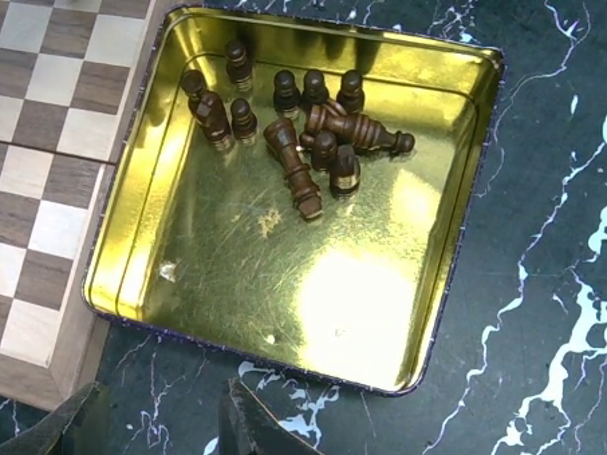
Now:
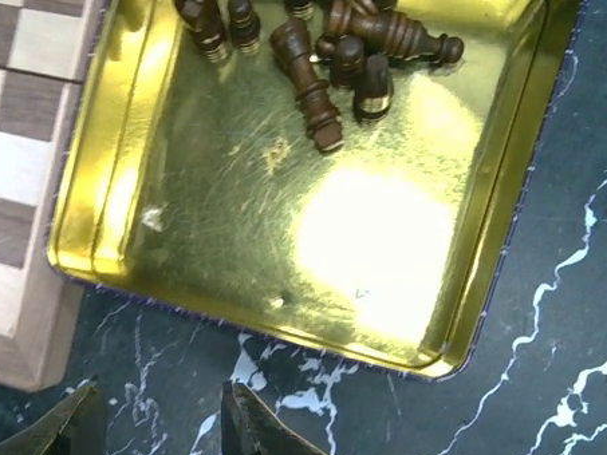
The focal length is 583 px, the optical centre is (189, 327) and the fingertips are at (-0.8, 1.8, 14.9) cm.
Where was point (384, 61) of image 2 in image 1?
[351, 149]
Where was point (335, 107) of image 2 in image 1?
[316, 185]
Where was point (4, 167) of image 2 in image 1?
[48, 229]
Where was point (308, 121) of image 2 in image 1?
[294, 195]
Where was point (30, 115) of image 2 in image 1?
[72, 188]
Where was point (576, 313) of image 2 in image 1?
[517, 350]
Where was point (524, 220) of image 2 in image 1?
[468, 273]
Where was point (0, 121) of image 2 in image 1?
[47, 192]
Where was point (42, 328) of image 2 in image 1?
[73, 359]
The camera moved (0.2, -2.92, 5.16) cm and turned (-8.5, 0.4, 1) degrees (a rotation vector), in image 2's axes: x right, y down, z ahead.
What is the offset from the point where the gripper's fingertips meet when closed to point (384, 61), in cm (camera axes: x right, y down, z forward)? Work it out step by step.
In image 1: (351, 149)
Lens distortion: small
Corrected for the turn = (351, 149) rotated by (8.5, -0.4, -1) degrees = (352, 47)
Parallax in x = 352 - 384 = -32 px
Pixels from centre = 352 - 189 = 163 px
Depth = (focal length · move right - pixels from centre · move ahead) / parallax = (583 · 0.2 - 163 · 5.16) / (-32) = (116.6 - 841.08) / (-32) = -724.48 / (-32) = 22.6 cm
Right of the camera = (x - centre x) · depth / focal length = (384 - 189) · 22.6 / 583 = 7.6 cm
Down from the camera = (y - centre y) · depth / focal length = (61 - 327) · 22.6 / 583 = -10.3 cm
Offset = (right, down, depth) - fingertips = (7.6, -10.3, 22.6) - (-0.8, 1.8, 14.9) = (8.4, -12.1, 7.7) cm
Between the fingers? no
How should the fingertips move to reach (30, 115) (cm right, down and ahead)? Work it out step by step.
In image 1: (72, 188)
Lens distortion: small
Corrected for the turn = (72, 188) rotated by (8.5, -0.4, -1) degrees = (59, 94)
Parallax in x = 59 - 30 = 29 px
Pixels from centre = 59 - 189 = -130 px
Depth = (focal length · move right - pixels from centre · move ahead) / parallax = (583 · 0.2 - (-130) · 5.16) / 29 = (116.6 - (-670.8)) / 29 = 787.4 / 29 = 27.2 cm
Right of the camera = (x - centre x) · depth / focal length = (30 - 189) · 27.2 / 583 = -7.4 cm
Down from the camera = (y - centre y) · depth / focal length = (115 - 327) · 27.2 / 583 = -9.9 cm
Offset = (right, down, depth) - fingertips = (-7.4, -9.9, 27.2) - (-0.8, 1.8, 14.9) = (-6.6, -11.7, 12.3) cm
Between the fingers? no
